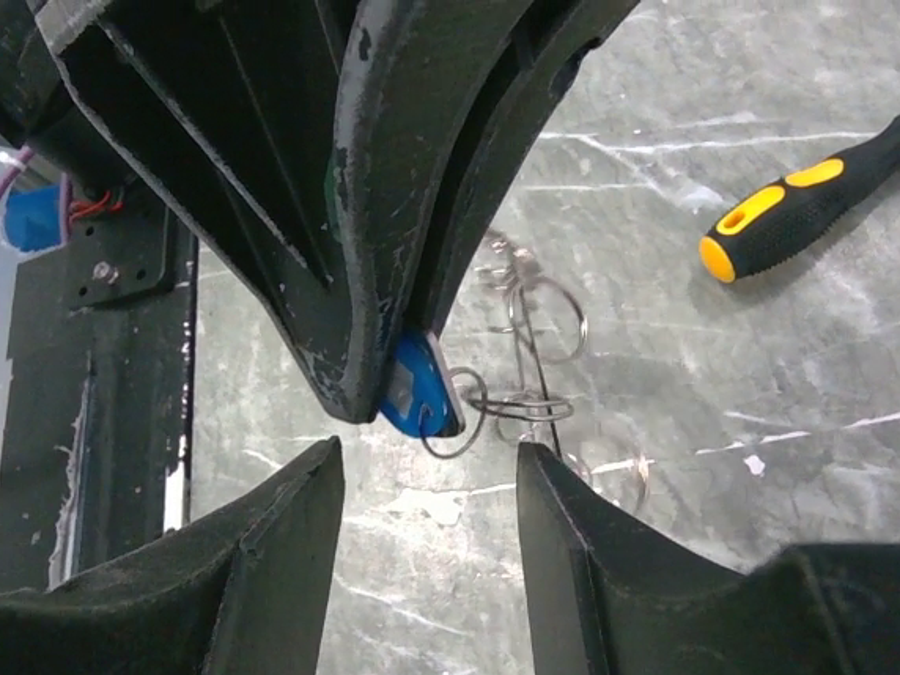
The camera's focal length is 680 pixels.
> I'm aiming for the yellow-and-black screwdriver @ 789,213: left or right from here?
Right, no doubt.
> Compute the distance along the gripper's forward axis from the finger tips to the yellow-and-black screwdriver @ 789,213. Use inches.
Something like 5.2 inches.
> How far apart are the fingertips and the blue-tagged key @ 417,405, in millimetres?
Something like 28 millimetres.
